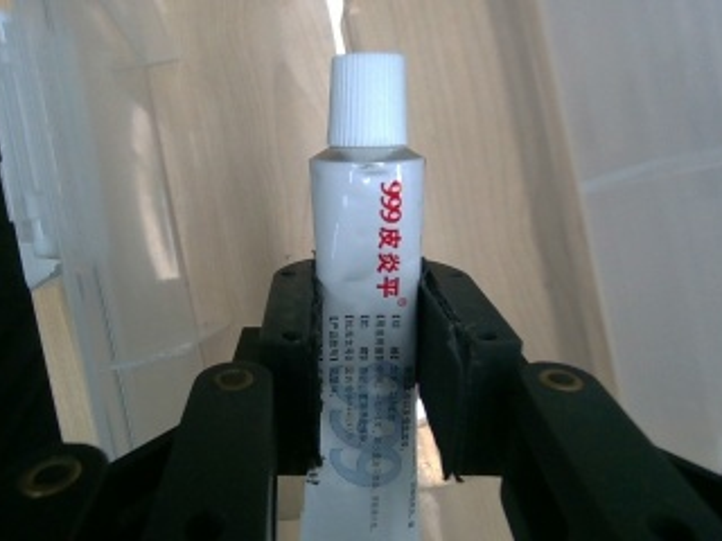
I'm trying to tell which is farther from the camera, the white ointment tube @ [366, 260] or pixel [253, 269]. pixel [253, 269]
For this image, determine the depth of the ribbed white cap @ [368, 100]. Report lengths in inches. 3.5
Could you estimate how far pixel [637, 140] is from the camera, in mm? 244
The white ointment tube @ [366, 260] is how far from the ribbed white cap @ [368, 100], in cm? 2.9
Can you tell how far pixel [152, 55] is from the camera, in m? 0.212
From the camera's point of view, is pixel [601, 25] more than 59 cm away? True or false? False.
